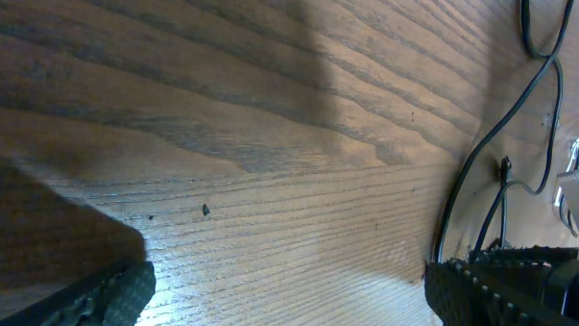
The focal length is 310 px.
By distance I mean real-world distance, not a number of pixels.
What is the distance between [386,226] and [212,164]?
12.3 cm

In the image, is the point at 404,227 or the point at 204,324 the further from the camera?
the point at 404,227

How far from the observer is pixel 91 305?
70 mm

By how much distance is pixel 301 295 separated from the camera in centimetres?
15.2

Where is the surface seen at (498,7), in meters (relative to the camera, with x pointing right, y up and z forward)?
(0.147, 0.109, 0.217)

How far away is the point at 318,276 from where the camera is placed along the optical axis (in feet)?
0.52

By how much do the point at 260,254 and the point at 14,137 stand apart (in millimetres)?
89

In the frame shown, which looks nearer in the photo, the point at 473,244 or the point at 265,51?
the point at 265,51

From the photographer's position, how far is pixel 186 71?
0.306 feet

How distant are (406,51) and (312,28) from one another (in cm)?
6.6

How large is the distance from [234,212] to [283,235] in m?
0.03

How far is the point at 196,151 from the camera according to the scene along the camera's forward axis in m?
0.10

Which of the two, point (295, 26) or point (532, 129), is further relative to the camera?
point (532, 129)

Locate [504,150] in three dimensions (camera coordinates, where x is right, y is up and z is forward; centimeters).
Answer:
(20.4, 1.2, 29.3)

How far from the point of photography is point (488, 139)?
0.834ft

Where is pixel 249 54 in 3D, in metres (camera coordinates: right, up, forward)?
(-0.014, 0.036, 0.105)

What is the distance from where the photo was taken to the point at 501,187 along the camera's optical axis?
0.30m

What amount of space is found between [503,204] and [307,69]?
307 millimetres

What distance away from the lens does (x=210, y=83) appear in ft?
0.33

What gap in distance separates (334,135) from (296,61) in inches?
1.52

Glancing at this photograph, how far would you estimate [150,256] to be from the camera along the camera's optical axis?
0.325 feet

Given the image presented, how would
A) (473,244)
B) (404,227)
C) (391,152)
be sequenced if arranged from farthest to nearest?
(473,244)
(404,227)
(391,152)

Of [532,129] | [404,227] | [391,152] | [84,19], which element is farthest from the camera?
[532,129]
